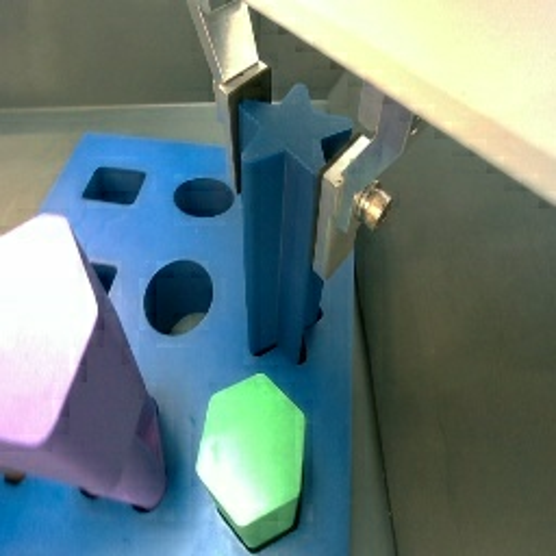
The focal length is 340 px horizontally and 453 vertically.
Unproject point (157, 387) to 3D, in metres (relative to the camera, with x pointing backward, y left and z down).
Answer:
(-0.185, 0.063, 0.045)

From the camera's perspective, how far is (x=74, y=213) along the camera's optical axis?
245mm

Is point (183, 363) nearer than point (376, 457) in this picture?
Yes

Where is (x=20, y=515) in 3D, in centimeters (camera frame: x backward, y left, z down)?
(-15.8, 11.8, 8.4)

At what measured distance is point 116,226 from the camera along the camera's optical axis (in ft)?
0.784

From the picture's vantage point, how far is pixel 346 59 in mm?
80

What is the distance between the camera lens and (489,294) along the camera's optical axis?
0.186 meters

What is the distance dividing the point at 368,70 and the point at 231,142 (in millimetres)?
69

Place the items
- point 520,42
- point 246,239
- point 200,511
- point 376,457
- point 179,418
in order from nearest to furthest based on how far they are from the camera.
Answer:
point 520,42 → point 246,239 → point 200,511 → point 179,418 → point 376,457

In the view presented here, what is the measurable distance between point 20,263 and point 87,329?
0.098 ft

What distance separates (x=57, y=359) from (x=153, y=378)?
0.358ft

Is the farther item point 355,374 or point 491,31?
point 355,374

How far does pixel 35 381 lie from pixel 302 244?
0.292 feet

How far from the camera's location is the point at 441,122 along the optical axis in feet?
0.230

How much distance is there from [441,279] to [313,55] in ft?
0.794

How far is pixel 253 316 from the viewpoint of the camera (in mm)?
166

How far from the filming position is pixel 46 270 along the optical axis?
0.095 metres

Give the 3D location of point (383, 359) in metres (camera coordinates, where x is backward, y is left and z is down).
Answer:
(-0.229, -0.075, 0.041)

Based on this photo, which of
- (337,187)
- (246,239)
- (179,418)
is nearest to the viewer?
(337,187)

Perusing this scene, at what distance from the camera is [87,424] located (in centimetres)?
8.8

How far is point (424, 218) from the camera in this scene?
23.5 cm

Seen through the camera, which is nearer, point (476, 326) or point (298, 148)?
point (298, 148)

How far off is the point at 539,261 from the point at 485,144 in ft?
0.470
